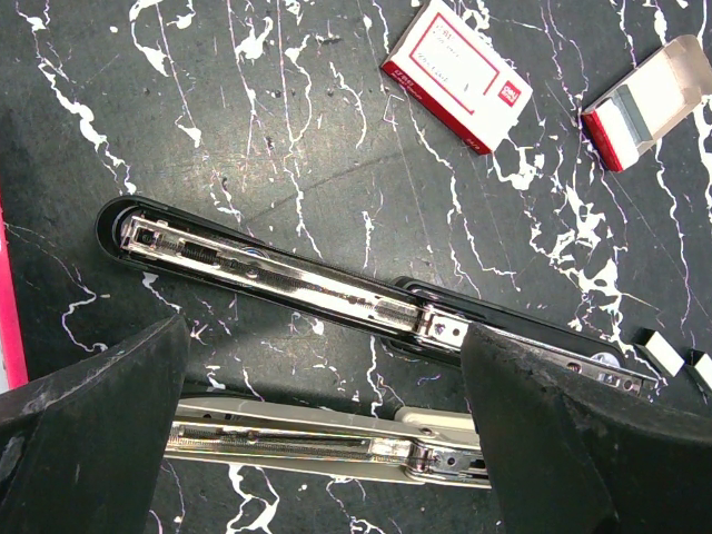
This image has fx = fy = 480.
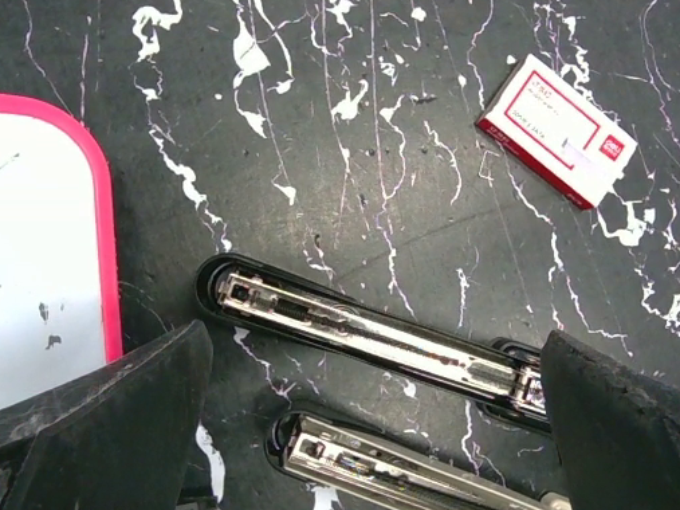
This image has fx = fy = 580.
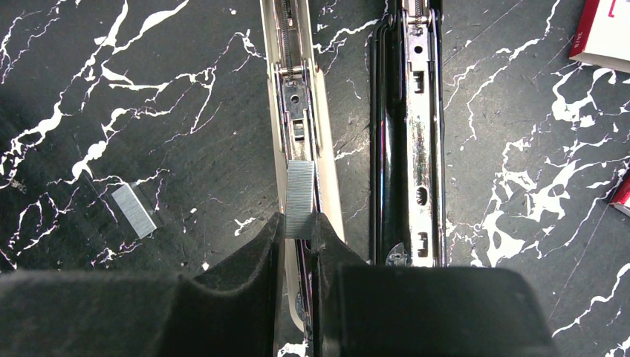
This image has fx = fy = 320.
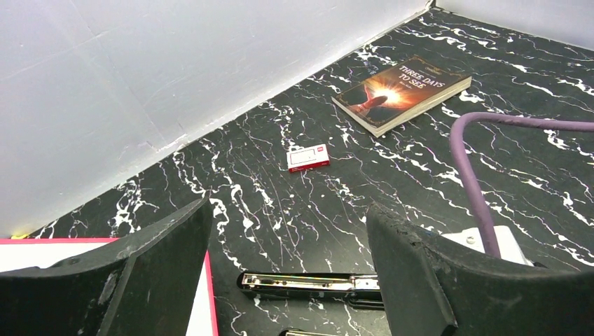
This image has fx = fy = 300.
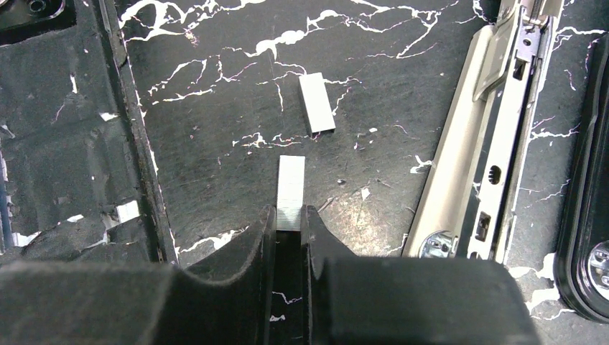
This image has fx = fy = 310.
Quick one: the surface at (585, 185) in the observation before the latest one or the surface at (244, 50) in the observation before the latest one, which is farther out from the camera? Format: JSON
{"value": "surface at (244, 50) in the observation before the latest one"}
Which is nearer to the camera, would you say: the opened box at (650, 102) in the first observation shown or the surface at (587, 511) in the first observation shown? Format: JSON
{"value": "surface at (587, 511) in the first observation shown"}
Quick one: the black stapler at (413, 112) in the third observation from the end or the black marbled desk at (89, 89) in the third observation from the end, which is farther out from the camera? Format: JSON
{"value": "black marbled desk"}
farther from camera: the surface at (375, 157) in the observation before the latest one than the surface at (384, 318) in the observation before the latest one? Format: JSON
{"value": true}
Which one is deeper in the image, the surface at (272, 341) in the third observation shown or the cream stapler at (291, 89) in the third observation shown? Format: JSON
{"value": "cream stapler at (291, 89) in the third observation shown"}
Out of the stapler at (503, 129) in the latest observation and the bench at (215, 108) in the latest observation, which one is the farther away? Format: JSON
{"value": "bench"}
